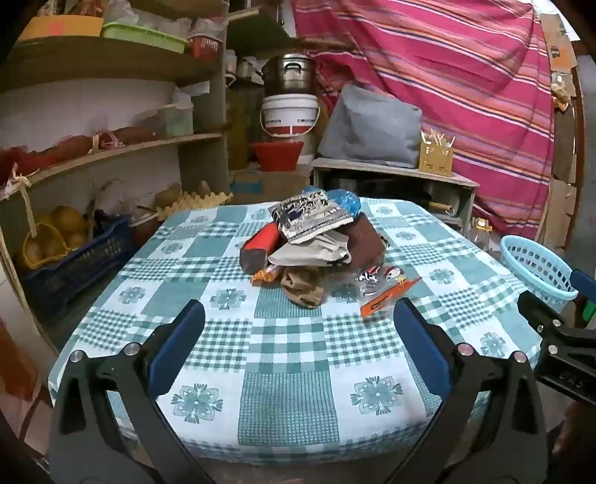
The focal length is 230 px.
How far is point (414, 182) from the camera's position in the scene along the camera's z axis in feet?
3.47

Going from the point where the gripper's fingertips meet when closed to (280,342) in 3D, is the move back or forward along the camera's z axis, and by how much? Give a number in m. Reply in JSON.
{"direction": "forward", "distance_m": 0.090}

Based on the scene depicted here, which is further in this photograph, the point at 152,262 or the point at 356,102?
the point at 356,102

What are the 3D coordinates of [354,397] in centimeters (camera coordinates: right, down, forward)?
(4.9, 13.8, 15.9)

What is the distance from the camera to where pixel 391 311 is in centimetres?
25.3

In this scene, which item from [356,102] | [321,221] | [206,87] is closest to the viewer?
[321,221]

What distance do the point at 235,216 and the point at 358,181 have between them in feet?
2.26

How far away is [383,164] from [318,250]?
0.85m

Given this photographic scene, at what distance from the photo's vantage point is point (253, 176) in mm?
910

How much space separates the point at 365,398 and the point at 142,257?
1.412 ft

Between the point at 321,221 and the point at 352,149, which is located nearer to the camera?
the point at 321,221

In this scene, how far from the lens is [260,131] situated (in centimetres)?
112.4

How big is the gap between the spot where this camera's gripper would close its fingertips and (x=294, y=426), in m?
0.11

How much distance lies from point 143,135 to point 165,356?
68.3 centimetres

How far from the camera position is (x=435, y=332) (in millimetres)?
74

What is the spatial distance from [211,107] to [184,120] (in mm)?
172

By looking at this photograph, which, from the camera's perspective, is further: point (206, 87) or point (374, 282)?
point (206, 87)

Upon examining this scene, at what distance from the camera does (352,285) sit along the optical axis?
308 millimetres

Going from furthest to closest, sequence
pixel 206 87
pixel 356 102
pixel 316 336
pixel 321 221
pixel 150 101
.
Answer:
pixel 356 102 > pixel 206 87 > pixel 150 101 > pixel 321 221 > pixel 316 336

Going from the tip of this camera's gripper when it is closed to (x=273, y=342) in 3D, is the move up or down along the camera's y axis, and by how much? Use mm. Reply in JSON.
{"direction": "down", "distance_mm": 74}

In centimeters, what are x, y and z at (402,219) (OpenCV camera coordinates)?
(25.8, -4.3, 52.6)

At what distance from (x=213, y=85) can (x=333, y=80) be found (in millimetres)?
718

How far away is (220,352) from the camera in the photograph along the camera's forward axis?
0.672 feet

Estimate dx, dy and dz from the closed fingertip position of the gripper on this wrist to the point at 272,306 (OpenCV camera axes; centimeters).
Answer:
(-3.1, 5.0, 14.1)

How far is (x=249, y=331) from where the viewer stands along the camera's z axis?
0.764ft

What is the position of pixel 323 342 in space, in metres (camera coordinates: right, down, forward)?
(0.026, 0.109, 0.220)

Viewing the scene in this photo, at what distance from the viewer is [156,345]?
0.07 metres
